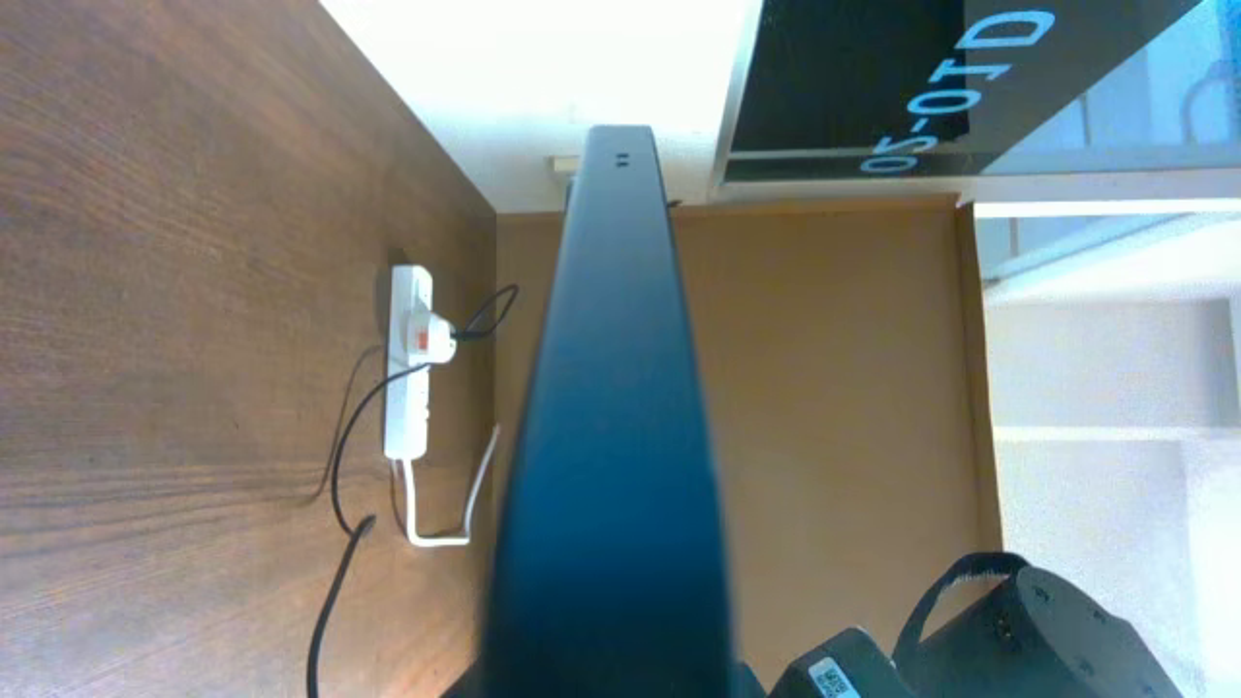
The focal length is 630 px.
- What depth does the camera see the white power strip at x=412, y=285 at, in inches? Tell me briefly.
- Approximately 26.6 inches.
